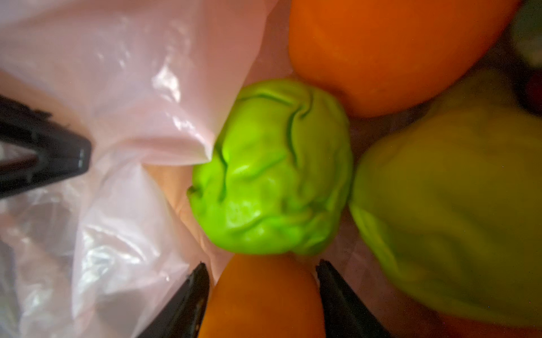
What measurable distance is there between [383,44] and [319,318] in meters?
0.094

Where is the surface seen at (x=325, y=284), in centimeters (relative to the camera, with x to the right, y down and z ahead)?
(2.6, 4.9, 8.2)

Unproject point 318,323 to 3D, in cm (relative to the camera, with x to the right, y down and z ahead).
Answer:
(2.0, 5.5, 6.9)

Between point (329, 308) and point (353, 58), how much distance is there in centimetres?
9.2

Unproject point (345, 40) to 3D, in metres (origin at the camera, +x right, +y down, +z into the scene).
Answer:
(0.028, -0.040, 0.065)

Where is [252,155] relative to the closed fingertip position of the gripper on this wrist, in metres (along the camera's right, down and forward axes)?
(-0.003, -0.053, -0.027)

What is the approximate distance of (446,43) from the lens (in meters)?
0.059

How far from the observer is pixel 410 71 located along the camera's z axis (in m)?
0.065

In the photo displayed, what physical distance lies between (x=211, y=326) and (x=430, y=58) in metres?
0.112

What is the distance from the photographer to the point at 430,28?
0.188 feet

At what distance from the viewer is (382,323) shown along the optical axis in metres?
0.113

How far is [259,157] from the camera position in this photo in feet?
0.220

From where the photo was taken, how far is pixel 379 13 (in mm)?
58

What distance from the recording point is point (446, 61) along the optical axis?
0.208 ft

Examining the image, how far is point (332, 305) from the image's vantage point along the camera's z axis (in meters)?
0.076

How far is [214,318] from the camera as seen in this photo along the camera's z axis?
0.067 metres

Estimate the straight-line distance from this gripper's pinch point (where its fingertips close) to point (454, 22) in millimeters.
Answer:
113

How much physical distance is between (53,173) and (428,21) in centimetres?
13.5

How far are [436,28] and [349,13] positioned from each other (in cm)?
2.6
